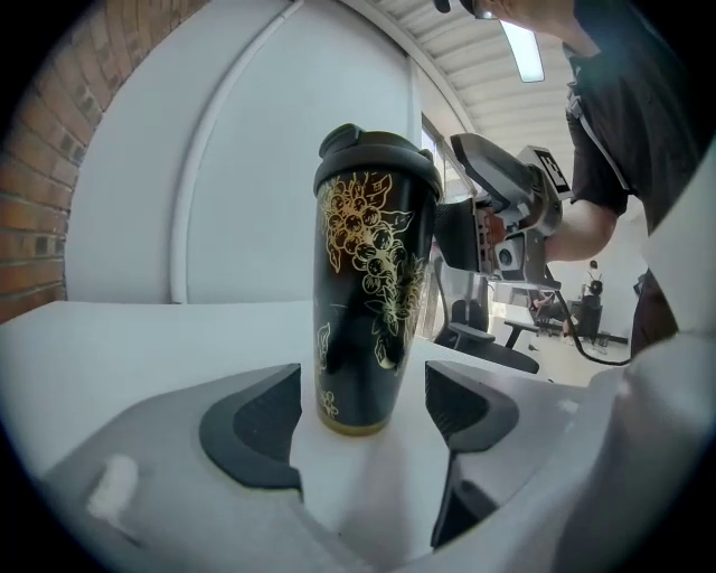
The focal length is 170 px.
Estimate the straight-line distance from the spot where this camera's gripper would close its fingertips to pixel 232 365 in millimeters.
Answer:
192

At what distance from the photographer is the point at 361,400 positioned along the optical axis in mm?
96

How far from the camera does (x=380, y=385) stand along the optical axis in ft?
0.314

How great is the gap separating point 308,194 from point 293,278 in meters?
0.280

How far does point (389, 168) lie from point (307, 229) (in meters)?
0.505

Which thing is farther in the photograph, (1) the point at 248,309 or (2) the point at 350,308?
(1) the point at 248,309

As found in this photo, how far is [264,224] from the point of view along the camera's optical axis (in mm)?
439

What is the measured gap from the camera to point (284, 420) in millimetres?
62

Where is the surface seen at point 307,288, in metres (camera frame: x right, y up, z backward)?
(-0.177, -0.019, -0.556)

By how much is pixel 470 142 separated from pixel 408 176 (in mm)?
63

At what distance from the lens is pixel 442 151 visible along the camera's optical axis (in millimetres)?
1620

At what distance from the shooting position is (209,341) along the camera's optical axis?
205 mm

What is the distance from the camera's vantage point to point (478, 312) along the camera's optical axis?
1.026 metres

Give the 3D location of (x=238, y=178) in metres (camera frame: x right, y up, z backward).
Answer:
(-0.335, 0.290, -0.366)

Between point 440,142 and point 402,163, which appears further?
point 440,142

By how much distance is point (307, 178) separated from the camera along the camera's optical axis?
0.492 metres

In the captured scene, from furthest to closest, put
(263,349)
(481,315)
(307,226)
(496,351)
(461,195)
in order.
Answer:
(461,195), (481,315), (496,351), (307,226), (263,349)

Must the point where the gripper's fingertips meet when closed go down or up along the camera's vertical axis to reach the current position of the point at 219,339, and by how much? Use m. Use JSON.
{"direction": "down", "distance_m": 0.039}

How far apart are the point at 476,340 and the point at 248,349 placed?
0.790 m

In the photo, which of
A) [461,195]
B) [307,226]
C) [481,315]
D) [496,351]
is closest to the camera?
[307,226]

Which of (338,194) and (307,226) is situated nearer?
(338,194)

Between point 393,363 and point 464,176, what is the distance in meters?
3.241

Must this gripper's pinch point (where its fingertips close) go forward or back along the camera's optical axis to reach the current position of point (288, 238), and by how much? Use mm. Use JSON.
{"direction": "forward", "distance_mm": 381}

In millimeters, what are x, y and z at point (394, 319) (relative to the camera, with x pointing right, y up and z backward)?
(18, -19, -87)

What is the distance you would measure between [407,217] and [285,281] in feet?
1.638

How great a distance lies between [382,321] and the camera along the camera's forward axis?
0.085m

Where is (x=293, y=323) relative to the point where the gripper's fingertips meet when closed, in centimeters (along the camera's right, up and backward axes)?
(-15.7, -4.0, -25.2)
